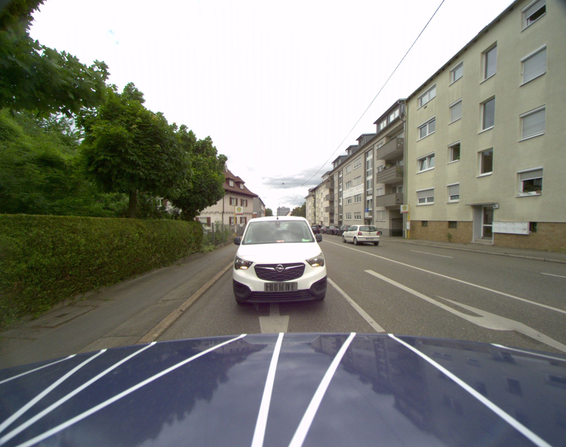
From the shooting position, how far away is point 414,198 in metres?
19.9

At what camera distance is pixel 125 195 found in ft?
17.9

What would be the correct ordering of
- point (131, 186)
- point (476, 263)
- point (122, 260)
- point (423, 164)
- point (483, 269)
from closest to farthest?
point (122, 260), point (131, 186), point (483, 269), point (476, 263), point (423, 164)

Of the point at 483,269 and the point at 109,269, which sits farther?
the point at 483,269

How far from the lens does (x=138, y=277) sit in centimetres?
581

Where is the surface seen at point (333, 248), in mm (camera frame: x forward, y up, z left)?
(13895, -1635, -3266)

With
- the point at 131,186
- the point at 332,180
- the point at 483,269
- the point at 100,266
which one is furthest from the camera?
the point at 332,180

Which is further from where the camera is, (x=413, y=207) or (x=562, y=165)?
(x=413, y=207)

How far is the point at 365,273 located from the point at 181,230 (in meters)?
6.94

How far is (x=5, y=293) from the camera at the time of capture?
285cm

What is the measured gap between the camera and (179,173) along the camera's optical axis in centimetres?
642

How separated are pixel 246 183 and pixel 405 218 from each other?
78.6 ft

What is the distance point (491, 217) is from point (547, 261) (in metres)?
7.06

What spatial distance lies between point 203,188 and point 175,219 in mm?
2504

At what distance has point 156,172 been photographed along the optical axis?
5.65 m

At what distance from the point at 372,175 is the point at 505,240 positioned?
1830 cm

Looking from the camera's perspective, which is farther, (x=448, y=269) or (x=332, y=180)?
(x=332, y=180)

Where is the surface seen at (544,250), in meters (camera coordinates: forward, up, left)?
(10.36, -1.33, -12.66)

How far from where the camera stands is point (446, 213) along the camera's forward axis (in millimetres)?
16163

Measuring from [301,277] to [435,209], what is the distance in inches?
725

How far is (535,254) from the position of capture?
10.3 m

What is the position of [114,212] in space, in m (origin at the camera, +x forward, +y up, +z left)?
(10.36, 0.53, 8.28)

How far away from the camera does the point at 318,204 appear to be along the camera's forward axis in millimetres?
63835
